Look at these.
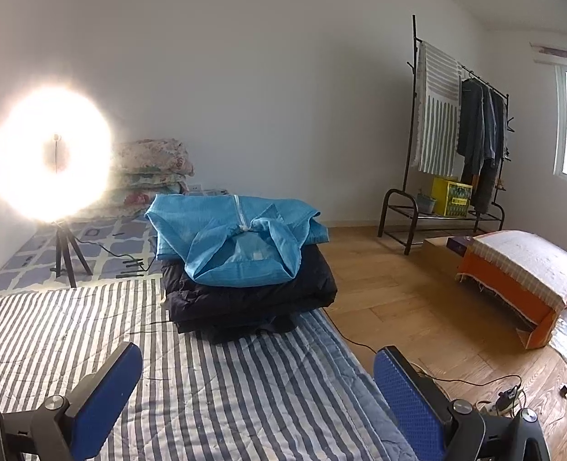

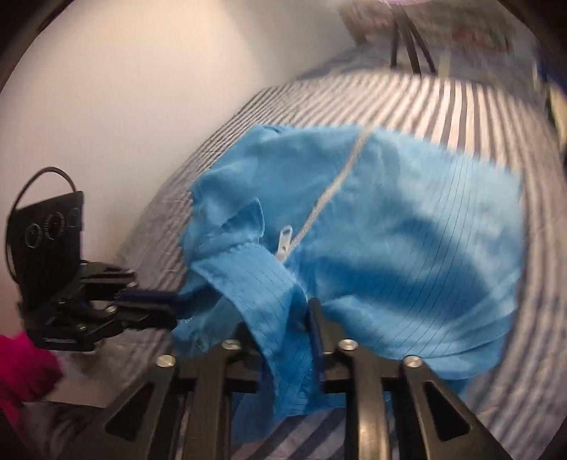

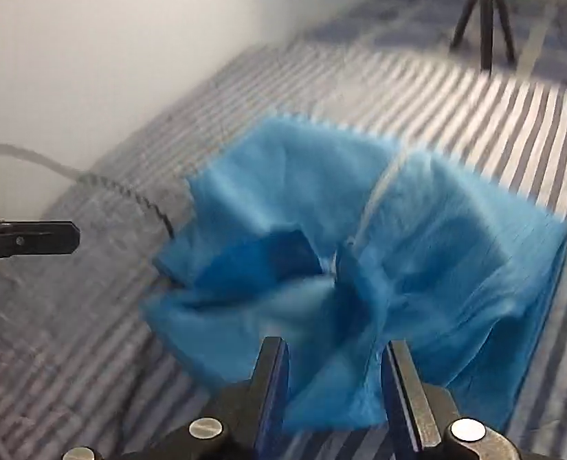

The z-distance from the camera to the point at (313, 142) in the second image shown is 19 centimetres.
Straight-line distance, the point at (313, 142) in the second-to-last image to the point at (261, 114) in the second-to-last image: 27 centimetres.
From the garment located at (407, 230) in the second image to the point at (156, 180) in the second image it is 50 centimetres.
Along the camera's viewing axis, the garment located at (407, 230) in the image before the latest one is 12 centimetres out.
